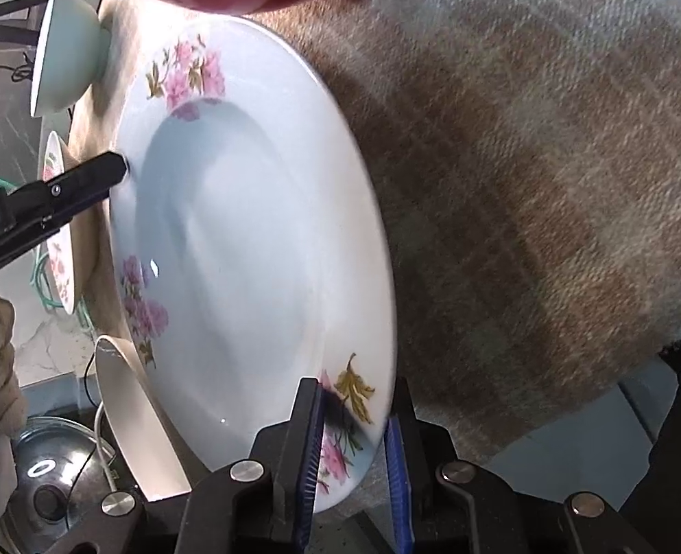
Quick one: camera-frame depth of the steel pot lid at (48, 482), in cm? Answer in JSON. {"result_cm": 48.4}
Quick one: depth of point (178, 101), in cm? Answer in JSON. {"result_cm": 14.3}
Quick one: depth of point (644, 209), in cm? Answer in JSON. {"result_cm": 6.3}
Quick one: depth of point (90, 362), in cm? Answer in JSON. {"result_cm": 51.6}
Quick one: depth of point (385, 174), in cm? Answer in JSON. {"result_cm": 10.3}
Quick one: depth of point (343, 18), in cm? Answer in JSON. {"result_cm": 9.9}
